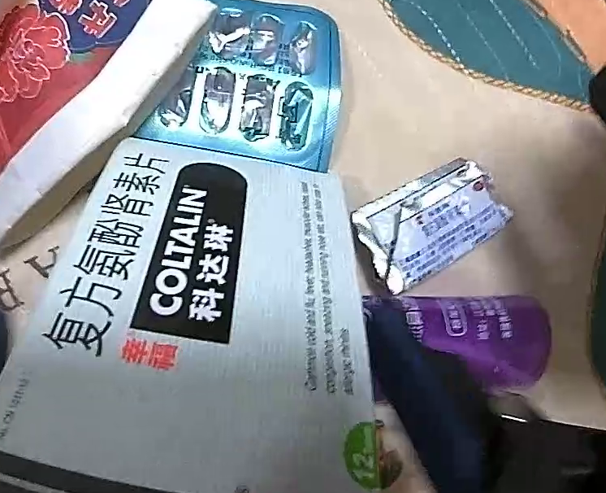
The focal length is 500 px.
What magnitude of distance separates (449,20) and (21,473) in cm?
21.2

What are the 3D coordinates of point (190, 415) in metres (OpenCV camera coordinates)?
(-0.018, 0.030, 0.083)

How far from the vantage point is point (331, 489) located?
0.078 metres

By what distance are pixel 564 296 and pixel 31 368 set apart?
0.186m

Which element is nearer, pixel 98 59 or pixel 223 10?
pixel 98 59

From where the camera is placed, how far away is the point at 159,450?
3.00 inches

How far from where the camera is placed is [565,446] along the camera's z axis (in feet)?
0.233

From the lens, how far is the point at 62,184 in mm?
131

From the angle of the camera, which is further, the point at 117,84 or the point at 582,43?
the point at 582,43

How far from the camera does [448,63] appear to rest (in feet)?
0.619

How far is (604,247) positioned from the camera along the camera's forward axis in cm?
19.1

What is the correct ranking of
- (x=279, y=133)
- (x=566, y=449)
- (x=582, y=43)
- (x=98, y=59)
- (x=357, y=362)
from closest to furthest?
1. (x=566, y=449)
2. (x=357, y=362)
3. (x=98, y=59)
4. (x=279, y=133)
5. (x=582, y=43)

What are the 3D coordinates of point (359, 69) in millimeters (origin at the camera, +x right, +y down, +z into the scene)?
(23, -65, 180)

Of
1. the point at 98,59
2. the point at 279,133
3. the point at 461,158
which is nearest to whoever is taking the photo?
the point at 98,59

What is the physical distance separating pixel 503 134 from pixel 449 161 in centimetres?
3.0

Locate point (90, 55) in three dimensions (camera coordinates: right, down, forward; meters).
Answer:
(-0.063, -0.058, 0.134)

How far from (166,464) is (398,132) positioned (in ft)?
0.463

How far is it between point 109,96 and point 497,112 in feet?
0.490

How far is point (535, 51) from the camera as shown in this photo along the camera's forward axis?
199 mm

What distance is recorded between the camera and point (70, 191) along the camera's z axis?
0.138m

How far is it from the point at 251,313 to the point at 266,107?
0.082 meters

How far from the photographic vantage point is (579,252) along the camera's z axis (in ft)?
0.615

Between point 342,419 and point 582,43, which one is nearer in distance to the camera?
point 342,419
